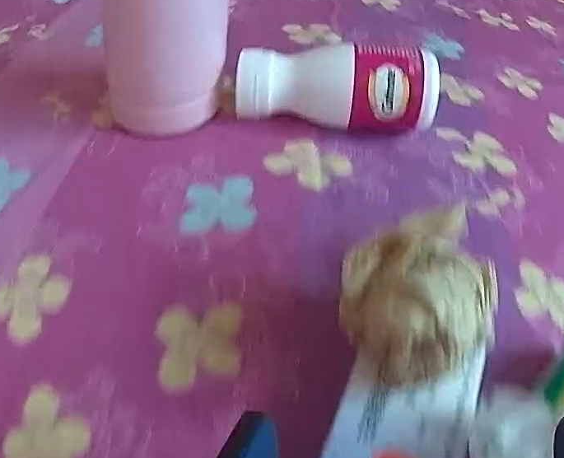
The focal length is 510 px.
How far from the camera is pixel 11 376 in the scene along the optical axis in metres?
0.178

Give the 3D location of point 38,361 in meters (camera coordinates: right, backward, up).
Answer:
(-0.102, -0.184, -0.048)

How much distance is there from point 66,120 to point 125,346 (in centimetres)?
16.1

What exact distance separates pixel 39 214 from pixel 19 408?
9.9 centimetres

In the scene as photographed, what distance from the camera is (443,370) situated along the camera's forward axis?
0.146m

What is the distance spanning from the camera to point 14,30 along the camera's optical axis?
0.368 meters

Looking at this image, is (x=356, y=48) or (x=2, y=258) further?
(x=356, y=48)

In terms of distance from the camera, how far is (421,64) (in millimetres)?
257

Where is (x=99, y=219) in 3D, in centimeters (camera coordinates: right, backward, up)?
(-8.9, -23.4, 0.6)

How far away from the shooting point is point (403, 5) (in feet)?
1.437

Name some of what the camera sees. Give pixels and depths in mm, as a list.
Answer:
- pink table [1,236]: 224 mm

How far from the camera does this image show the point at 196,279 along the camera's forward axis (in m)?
0.214

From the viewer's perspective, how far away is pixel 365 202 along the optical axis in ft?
0.826

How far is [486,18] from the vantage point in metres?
0.448

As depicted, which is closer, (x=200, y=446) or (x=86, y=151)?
(x=200, y=446)

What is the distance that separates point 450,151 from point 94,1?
0.337 metres

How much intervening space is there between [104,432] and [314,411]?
3.15 inches
